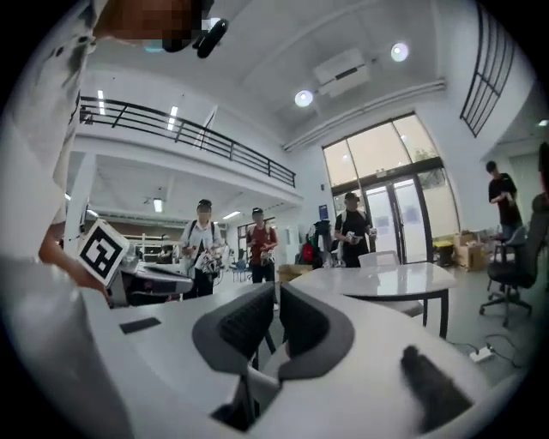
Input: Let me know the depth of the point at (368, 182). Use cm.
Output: About 342.4 centimetres.
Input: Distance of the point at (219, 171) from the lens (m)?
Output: Close to 2.543 metres.
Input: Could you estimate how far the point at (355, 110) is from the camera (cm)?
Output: Roughly 303.5 centimetres from the viewpoint.
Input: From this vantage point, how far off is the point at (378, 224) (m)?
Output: 3.199 metres or so.
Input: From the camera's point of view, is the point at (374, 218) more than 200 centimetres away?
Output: yes
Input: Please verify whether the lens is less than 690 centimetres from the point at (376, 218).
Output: yes
